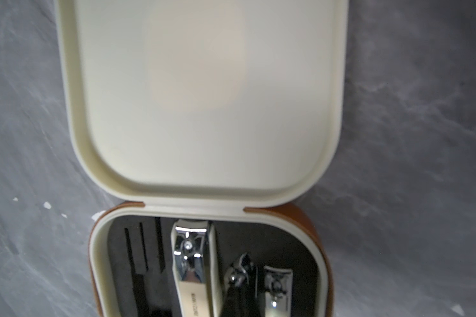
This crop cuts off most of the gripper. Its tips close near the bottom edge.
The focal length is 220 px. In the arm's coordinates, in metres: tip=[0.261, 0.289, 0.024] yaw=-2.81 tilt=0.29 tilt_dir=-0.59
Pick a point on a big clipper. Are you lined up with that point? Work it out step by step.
Big clipper: pixel (190, 287)
Spot straight below the gripper: (235, 275)
Offset right in the picture ≈ -0.014 m
Offset up in the picture ≈ 0.010 m (as if seen from straight overhead; perspective puts the point's pixel below the landing spot)
Picture right, in the arm's axes = (cos(yaw), sin(yaw)) = (cos(-2.81), sin(-2.81)) = (-0.946, -0.326)
Picture up, in the arm's axes = (-sin(yaw), cos(yaw)) = (0.326, -0.946)
Move = offset right * picture right + offset up * picture up = -0.014 * (-0.946, -0.326) + 0.010 * (0.326, -0.946) = (0.017, -0.005) m
New position = tip + move = (0.261, 0.289) + (0.017, -0.005) = (0.278, 0.284) m
Length of the move = sqrt(0.017^2 + (-0.005)^2) = 0.018 m
Lined up (within 0.02 m)? 0.018 < 0.02, so yes
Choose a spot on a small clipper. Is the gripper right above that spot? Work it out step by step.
Small clipper: pixel (276, 307)
Spot straight below the gripper: (235, 275)
Offset right in the picture ≈ 0.019 m
Offset up in the picture ≈ 0.003 m
Picture right, in the arm's axes = (cos(yaw), sin(yaw)) = (cos(-2.81), sin(-2.81)) = (-0.946, -0.326)
Picture up, in the arm's axes = (-sin(yaw), cos(yaw)) = (0.326, -0.946)
Move = offset right * picture right + offset up * picture up = 0.019 * (-0.946, -0.326) + 0.003 * (0.326, -0.946) = (-0.017, -0.009) m
New position = tip + move = (0.261, 0.289) + (-0.017, -0.009) = (0.244, 0.280) m
Length of the move = sqrt((-0.017)^2 + (-0.009)^2) = 0.019 m
Lined up (within 0.02 m)? 0.019 < 0.02, so yes
